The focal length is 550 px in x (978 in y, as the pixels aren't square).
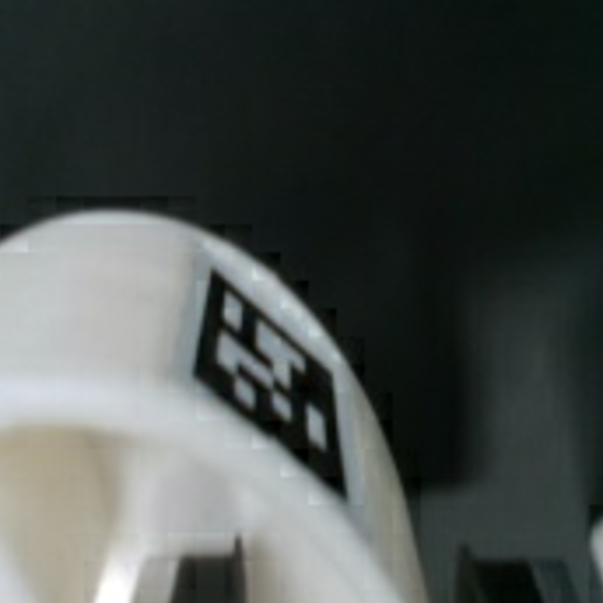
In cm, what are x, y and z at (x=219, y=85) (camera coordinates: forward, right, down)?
(7.9, -1.2, -1.7)

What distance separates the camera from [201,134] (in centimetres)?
8.1

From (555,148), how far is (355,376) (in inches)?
1.40

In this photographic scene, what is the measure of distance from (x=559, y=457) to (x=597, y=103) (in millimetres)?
33

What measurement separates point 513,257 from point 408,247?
1.6cm

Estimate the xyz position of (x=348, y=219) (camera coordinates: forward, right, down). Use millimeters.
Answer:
(83, 7, -7)

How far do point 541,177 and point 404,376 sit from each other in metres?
0.027

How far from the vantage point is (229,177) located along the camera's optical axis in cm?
8.2

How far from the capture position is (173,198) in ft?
0.270

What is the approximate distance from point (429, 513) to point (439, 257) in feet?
0.086

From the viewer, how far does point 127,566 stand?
87mm

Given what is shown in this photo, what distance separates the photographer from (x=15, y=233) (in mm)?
83

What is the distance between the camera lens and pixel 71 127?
0.262 feet

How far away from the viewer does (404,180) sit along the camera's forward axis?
8.2 centimetres

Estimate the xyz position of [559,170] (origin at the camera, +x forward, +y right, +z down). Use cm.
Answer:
(8.2, 3.8, -1.1)

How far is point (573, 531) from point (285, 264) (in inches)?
2.23

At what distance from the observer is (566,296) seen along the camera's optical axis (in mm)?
85

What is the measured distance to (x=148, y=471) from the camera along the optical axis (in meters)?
0.084
